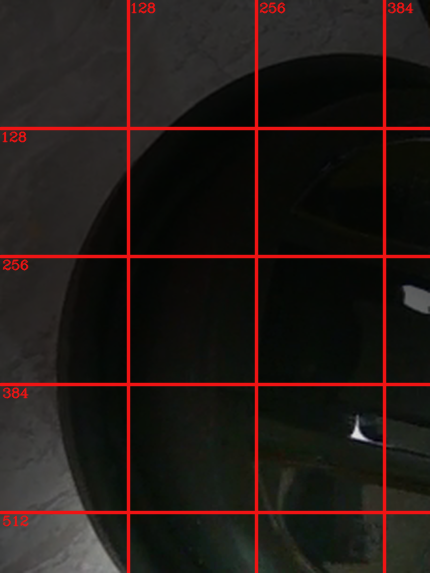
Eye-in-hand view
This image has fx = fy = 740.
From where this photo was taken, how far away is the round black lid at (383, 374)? Approximately 86 millimetres.
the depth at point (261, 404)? Approximately 80 millimetres.
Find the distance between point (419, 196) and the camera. Approximately 93 millimetres.
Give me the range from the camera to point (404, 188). Approximately 92 millimetres.
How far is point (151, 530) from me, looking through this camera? Approximately 88 millimetres.
